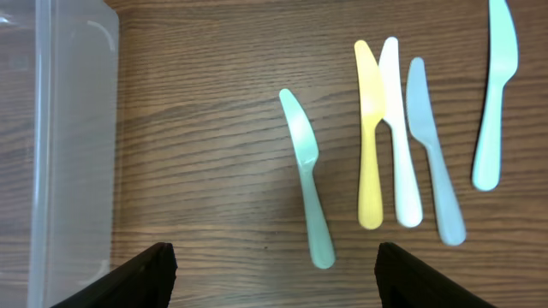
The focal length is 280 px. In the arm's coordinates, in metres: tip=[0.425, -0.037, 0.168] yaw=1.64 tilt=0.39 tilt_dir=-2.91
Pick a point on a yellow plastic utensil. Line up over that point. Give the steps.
Yellow plastic utensil: at (370, 78)
Going straight down, the gripper lands at: (284, 181)
Offset right in the image ≈ 0.080 m
Offset up in the image ≈ 0.098 m
Image right, in the arm's axes = (cos(yaw), sin(yaw)) = (cos(1.64), sin(1.64)) = (-0.069, 0.998)
Image up, in the arm's axes = (-sin(yaw), cos(yaw)) = (-0.998, -0.069)
Move = offset right · image right + offset up · image up = 0.080 · (-0.069, 0.998) + 0.098 · (-0.998, -0.069) = (-0.103, 0.073) m
Target = tip + move = (0.425, -0.037) + (-0.103, 0.073) = (0.322, 0.036) m
Distance to move = √((-0.103)² + 0.073²) = 0.126 m
Lined up before the move (within 0.02 m)? 0.126 ≥ 0.02, so no
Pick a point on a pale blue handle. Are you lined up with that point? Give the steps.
Pale blue handle: at (322, 251)
Going straight down, the gripper lands at: (284, 181)
Offset right in the image ≈ 0.037 m
Offset up in the image ≈ -0.066 m
Image right, in the arm's axes = (cos(yaw), sin(yaw)) = (cos(1.64), sin(1.64)) = (-0.069, 0.998)
Image up, in the arm's axes = (-sin(yaw), cos(yaw)) = (-0.998, -0.069)
Move = offset right · image right + offset up · image up = 0.037 · (-0.069, 0.998) + (-0.066) · (-0.998, -0.069) = (0.063, 0.041) m
Target = tip + move = (0.425, -0.037) + (0.063, 0.041) = (0.488, 0.004) m
Distance to move = √(0.063² + 0.041²) = 0.075 m
Lined up (within 0.02 m)? 0.075 ≥ 0.02, so no
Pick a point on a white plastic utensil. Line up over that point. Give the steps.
White plastic utensil: at (406, 186)
Going straight down, the gripper lands at: (284, 181)
Offset right in the image ≈ 0.113 m
Offset up in the image ≈ -0.004 m
Image right, in the arm's axes = (cos(yaw), sin(yaw)) = (cos(1.64), sin(1.64)) = (-0.069, 0.998)
Image up, in the arm's axes = (-sin(yaw), cos(yaw)) = (-0.998, -0.069)
Move = offset right · image right + offset up · image up = 0.113 · (-0.069, 0.998) + (-0.004) · (-0.998, -0.069) = (-0.004, 0.113) m
Target = tip + move = (0.425, -0.037) + (-0.004, 0.113) = (0.421, 0.076) m
Distance to move = √((-0.004)² + 0.113²) = 0.113 m
Lined up before the move (within 0.02 m)? 0.113 ≥ 0.02, so no
